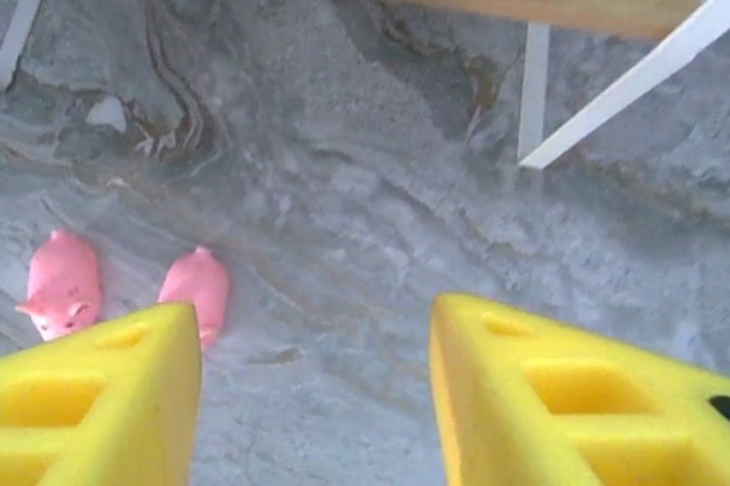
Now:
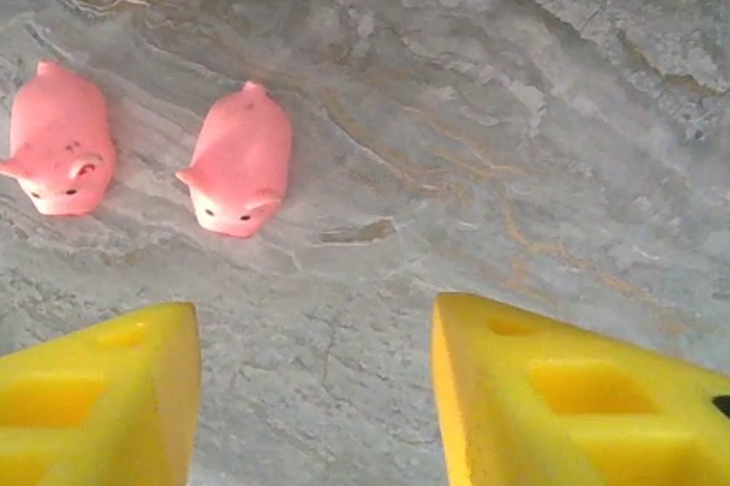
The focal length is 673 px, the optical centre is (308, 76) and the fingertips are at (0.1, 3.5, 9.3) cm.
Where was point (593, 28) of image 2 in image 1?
[442, 208]
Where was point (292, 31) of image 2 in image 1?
[233, 208]
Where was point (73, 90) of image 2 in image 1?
[74, 248]
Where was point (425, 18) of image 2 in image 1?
[326, 199]
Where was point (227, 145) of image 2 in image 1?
[183, 290]
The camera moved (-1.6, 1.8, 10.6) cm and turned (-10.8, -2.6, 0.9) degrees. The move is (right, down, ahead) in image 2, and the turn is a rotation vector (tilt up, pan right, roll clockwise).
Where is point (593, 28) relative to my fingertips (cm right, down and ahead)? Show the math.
Match in image 1: (442, 208)
Lens distortion: small
Corrected for the turn = (442, 208) rotated by (10.8, 2.6, -0.9) degrees = (472, 78)
Shift in x = 472 - 593 = -121 px
Pixels from centre = 472 - 308 = 164 px
Depth = (focal length * move right - pixels from centre * move ahead) / shift = (673 * (-1.6) - 164 * 10.6) / (-121) = (-1076.8 - 1738.4) / (-121) = -2815.2 / (-121) = 23.3 cm
Right of the camera = (x - centre x) * depth / focal length = (593 - 308) * 23.3 / 673 = 9.9 cm
Down from the camera = (y - centre y) * depth / focal length = (28 - 76) * 23.3 / 673 = -1.7 cm
Offset = (right, down, depth) - fingertips = (9.9, -1.7, 23.3) - (0.1, 3.5, 9.3) = (9.8, -5.2, 14.0) cm
Between the fingers? no
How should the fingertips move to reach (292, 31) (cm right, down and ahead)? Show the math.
Match in image 1: (233, 208)
Lens distortion: small
Corrected for the turn = (233, 208) rotated by (10.8, 2.6, -0.9) degrees = (266, 80)
Shift in y = 80 - 31 = 49 px
Pixels from centre = 80 - 76 = 4 px
Depth = (focal length * move down - pixels from centre * move ahead) / shift = (673 * 1.8 - 4 * 10.6) / 49 = (1211.4 - 42.4) / 49 = 1169 / 49 = 23.9 cm
Right of the camera = (x - centre x) * depth / focal length = (292 - 308) * 23.9 / 673 = -0.6 cm
Down from the camera = (y - centre y) * depth / focal length = (31 - 76) * 23.9 / 673 = -1.6 cm
Offset = (right, down, depth) - fingertips = (-0.6, -1.6, 23.9) - (0.1, 3.5, 9.3) = (-0.7, -5.1, 14.6) cm
Between the fingers? no
